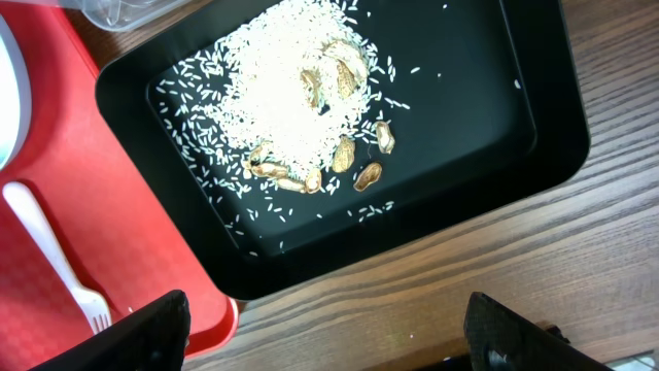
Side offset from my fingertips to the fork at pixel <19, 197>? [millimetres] 249 to the left
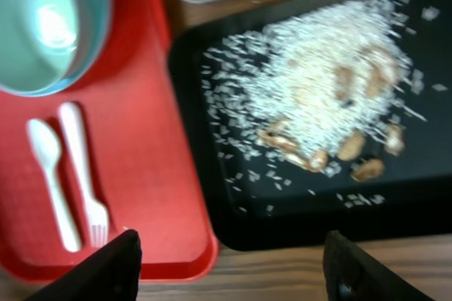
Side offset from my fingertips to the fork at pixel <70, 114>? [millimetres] 159 to the left
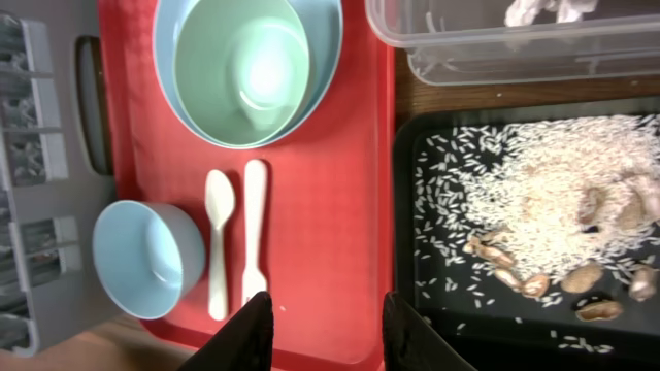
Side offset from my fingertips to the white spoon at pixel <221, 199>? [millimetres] 103 to the left
